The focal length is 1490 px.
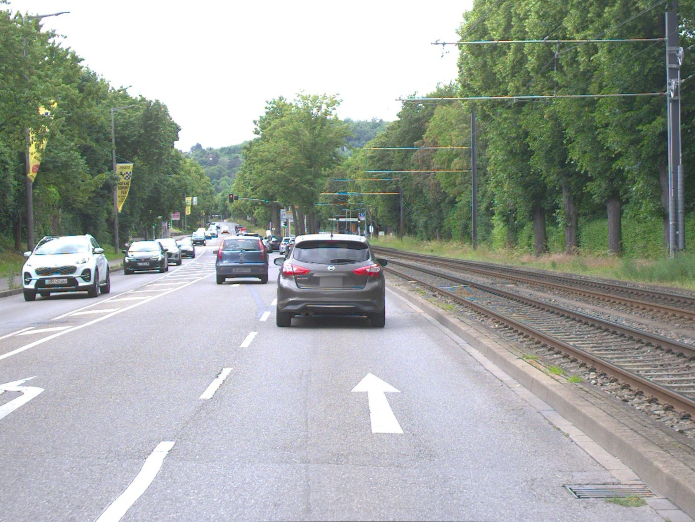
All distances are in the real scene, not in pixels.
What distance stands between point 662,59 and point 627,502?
41.9 meters

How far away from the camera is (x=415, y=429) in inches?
466

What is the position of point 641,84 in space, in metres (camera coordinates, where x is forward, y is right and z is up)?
(50.25, 9.96, 5.93)

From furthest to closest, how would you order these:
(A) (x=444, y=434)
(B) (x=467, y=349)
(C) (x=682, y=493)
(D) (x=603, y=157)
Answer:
(D) (x=603, y=157) > (B) (x=467, y=349) > (A) (x=444, y=434) > (C) (x=682, y=493)

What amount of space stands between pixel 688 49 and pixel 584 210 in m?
20.4

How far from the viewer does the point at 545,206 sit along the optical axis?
73.7 meters

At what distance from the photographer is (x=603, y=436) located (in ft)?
36.4

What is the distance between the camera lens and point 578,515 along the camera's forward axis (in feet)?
27.0

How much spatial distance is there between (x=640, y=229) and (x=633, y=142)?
8.27m

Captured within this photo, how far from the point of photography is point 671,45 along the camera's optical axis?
164 feet

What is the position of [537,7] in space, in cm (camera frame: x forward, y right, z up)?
(6464, 828, 1094)

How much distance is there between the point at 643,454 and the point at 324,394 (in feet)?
16.8

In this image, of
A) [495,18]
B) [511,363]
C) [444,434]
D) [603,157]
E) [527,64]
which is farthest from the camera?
[495,18]

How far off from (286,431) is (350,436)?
2.10ft

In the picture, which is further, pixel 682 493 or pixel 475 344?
pixel 475 344

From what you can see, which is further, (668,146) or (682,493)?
(668,146)

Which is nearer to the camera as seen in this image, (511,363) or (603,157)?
(511,363)

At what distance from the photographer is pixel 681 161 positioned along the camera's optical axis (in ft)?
164

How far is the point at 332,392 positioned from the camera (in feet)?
47.8

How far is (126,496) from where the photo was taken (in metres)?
8.65

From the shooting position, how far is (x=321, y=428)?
1179 cm

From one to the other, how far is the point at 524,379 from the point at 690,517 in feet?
25.2

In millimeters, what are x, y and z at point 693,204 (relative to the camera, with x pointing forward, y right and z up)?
(46437, 10832, 1764)
